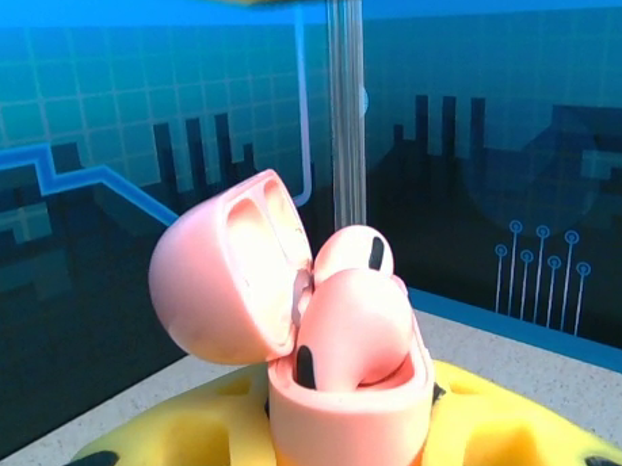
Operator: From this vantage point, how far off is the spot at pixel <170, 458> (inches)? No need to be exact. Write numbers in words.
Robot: Three inches.
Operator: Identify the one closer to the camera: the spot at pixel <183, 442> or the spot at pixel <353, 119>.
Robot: The spot at pixel <183, 442>.
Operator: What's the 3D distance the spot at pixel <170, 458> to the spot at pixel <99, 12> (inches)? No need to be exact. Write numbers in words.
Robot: Twenty-two inches.
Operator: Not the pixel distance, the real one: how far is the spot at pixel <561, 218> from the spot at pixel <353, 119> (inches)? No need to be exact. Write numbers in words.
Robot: Thirteen inches.
